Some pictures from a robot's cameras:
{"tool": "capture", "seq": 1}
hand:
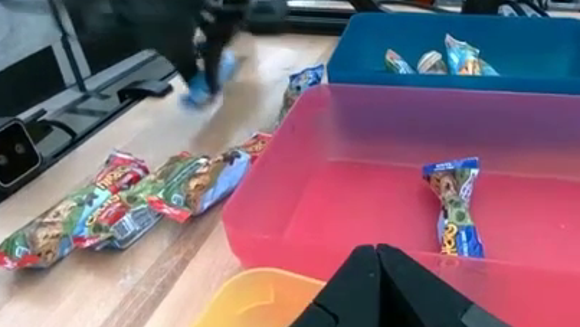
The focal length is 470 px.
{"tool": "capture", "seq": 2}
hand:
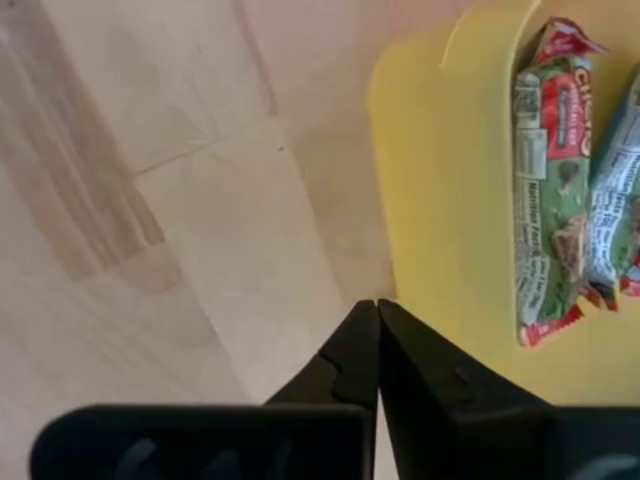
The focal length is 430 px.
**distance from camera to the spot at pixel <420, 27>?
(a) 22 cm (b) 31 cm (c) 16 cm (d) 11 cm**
c

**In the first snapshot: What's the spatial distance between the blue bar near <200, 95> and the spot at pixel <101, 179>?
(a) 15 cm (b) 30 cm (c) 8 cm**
a

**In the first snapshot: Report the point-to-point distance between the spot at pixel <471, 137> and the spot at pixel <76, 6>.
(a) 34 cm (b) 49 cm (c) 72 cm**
a

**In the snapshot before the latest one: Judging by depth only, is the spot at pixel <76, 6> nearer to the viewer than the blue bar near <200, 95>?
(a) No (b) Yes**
b

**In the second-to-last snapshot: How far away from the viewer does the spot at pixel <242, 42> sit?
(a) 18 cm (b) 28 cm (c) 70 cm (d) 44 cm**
c

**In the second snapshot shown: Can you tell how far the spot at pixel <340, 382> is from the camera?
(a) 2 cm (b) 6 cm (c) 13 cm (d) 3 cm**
b

